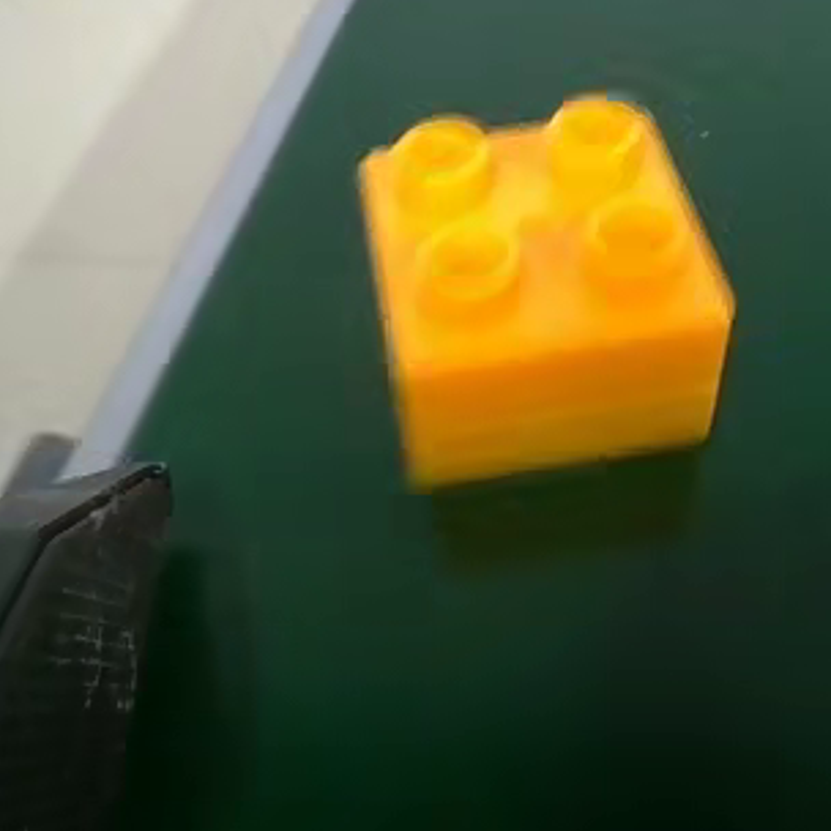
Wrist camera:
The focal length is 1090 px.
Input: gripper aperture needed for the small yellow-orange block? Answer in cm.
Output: Looks like 3.1 cm.
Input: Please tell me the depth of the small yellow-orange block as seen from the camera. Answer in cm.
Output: Maybe 9.9 cm.
